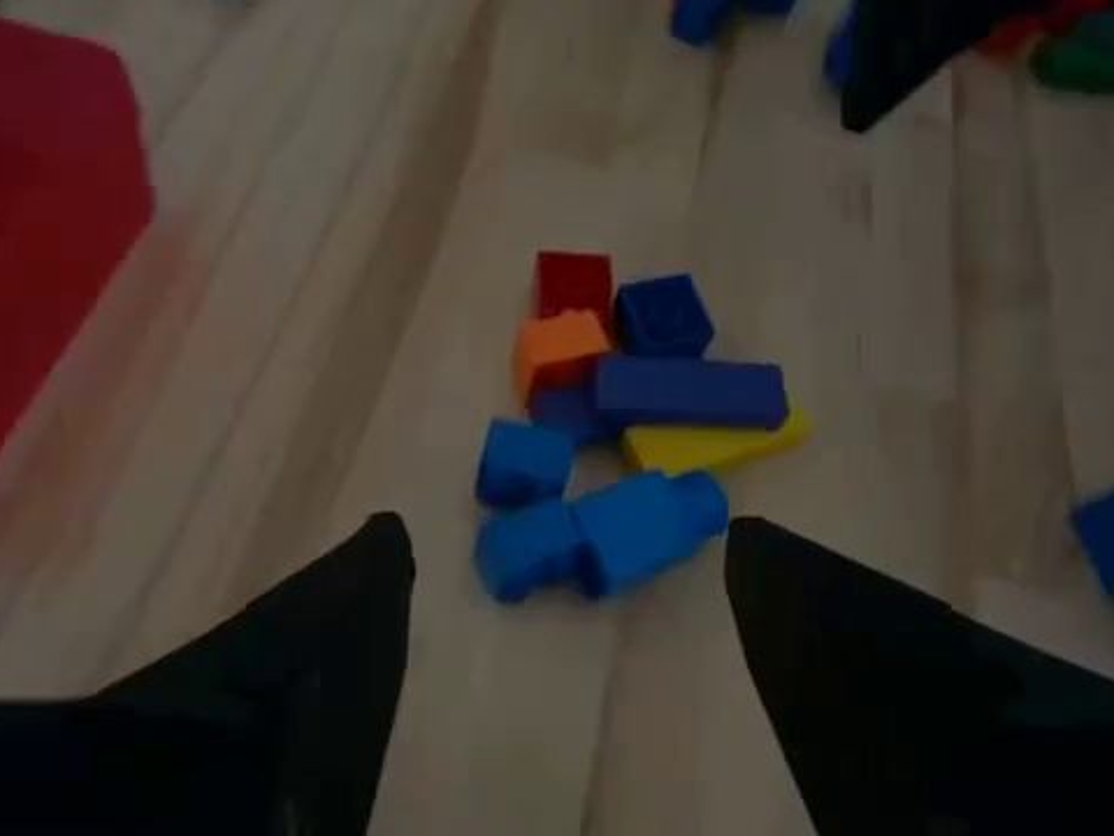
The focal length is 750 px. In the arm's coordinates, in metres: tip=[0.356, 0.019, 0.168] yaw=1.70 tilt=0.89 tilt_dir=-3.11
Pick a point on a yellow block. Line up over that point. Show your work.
Yellow block: pixel (662, 449)
Going straight down, the gripper lands at: (483, 735)
Error right in the picture ≈ 0.067 m
Error up in the picture ≈ 0.103 m
Picture right, in the arm's axes = (cos(yaw), sin(yaw)) = (cos(1.70), sin(1.70)) = (-0.129, 0.992)
Picture up, in the arm's axes = (-sin(yaw), cos(yaw)) = (-0.992, -0.129)
Move = error right · picture right + error up · picture up = 0.067 · (-0.129, 0.992) + 0.103 · (-0.992, -0.129) = (-0.111, 0.053) m
Goal = tip + move = (0.356, 0.019) + (-0.111, 0.053) = (0.245, 0.072) m
Length of the move = √((-0.111)² + 0.053²) = 0.123 m
Already lined up (within 0.02 m)? 0.123 ≥ 0.02, so no
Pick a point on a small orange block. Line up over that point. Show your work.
Small orange block: pixel (560, 340)
Going straight down, the gripper lands at: (483, 735)
Error right in the picture ≈ 0.024 m
Error up in the picture ≈ 0.139 m
Picture right, in the arm's axes = (cos(yaw), sin(yaw)) = (cos(1.70), sin(1.70)) = (-0.129, 0.992)
Picture up, in the arm's axes = (-sin(yaw), cos(yaw)) = (-0.992, -0.129)
Move = error right · picture right + error up · picture up = 0.024 · (-0.129, 0.992) + 0.139 · (-0.992, -0.129) = (-0.141, 0.006) m
Goal = tip + move = (0.356, 0.019) + (-0.141, 0.006) = (0.215, 0.025) m
Length of the move = √((-0.141)² + 0.006²) = 0.141 m
Already lined up (within 0.02 m)? 0.141 ≥ 0.02, so no
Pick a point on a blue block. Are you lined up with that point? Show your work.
Blue block: pixel (662, 323)
Going straight down, the gripper lands at: (483, 735)
Error right in the picture ≈ 0.069 m
Error up in the picture ≈ 0.156 m
Picture right, in the arm's axes = (cos(yaw), sin(yaw)) = (cos(1.70), sin(1.70)) = (-0.129, 0.992)
Picture up, in the arm's axes = (-sin(yaw), cos(yaw)) = (-0.992, -0.129)
Move = error right · picture right + error up · picture up = 0.069 · (-0.129, 0.992) + 0.156 · (-0.992, -0.129) = (-0.164, 0.048) m
Goal = tip + move = (0.356, 0.019) + (-0.164, 0.048) = (0.192, 0.067) m
Length of the move = √((-0.164)² + 0.048²) = 0.171 m
Lined up (within 0.02 m)? 0.171 ≥ 0.02, so no
